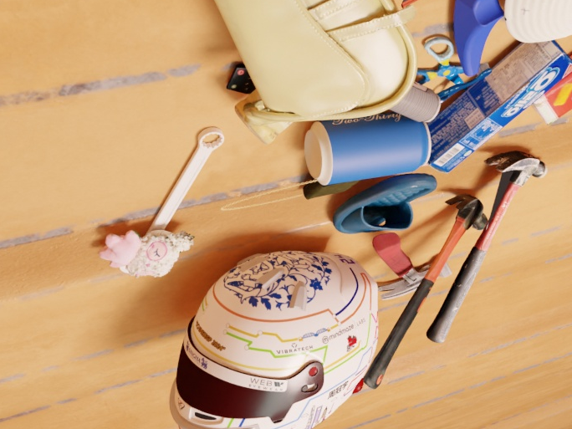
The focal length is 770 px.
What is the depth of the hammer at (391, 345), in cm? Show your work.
Edge pixels: (467, 195), (377, 387)
Real span across the view ≈ 32.4 cm
Span in the image = sqrt((467 - 377)^2 + (387 - 195)^2) = 212 px
Depth = focal length * real span / span in the image = 770 * 32.4 / 212 = 117.7 cm
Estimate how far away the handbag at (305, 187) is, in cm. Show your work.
Edge pixels: (221, 206), (358, 181)
Real span across the view ≈ 18.0 cm
Span in the image = sqrt((358 - 221)^2 + (206 - 181)^2) = 139 px
Depth = focal length * real span / span in the image = 770 * 18.0 / 139 = 99.7 cm
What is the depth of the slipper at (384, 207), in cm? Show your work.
Edge pixels: (338, 207), (431, 192)
Real span across the view ≈ 13.1 cm
Span in the image = sqrt((431 - 338)^2 + (207 - 192)^2) = 94 px
Depth = focal length * real span / span in the image = 770 * 13.1 / 94 = 107.3 cm
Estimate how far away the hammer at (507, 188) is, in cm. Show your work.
Edge pixels: (535, 157), (426, 336)
Real span across the view ≈ 32.2 cm
Span in the image = sqrt((535 - 426)^2 + (336 - 157)^2) = 210 px
Depth = focal length * real span / span in the image = 770 * 32.2 / 210 = 118.1 cm
